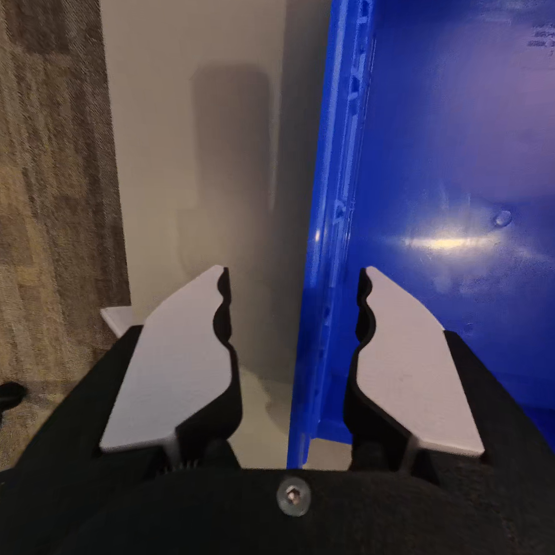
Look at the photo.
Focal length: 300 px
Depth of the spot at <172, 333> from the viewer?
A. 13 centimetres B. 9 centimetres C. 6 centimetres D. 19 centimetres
B
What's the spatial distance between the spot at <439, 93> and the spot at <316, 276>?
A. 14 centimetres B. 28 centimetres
A
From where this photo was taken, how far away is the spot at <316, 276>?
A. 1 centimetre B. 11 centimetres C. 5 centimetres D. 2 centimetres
B
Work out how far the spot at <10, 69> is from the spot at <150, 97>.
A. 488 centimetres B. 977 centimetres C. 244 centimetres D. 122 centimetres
D
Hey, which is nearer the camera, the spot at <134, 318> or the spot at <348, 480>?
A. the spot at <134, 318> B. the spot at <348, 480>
B
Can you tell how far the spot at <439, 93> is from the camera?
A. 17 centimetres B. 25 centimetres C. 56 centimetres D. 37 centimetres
A
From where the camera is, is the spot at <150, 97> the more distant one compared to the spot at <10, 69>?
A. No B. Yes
A
